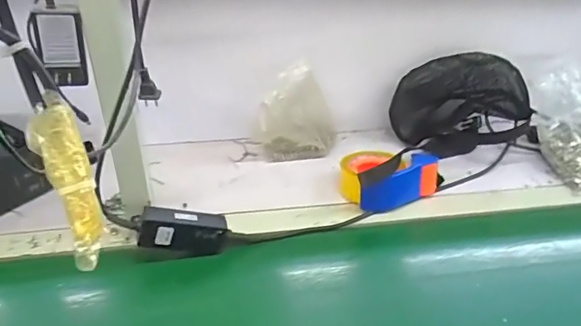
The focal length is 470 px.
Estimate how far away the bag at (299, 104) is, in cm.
84.9
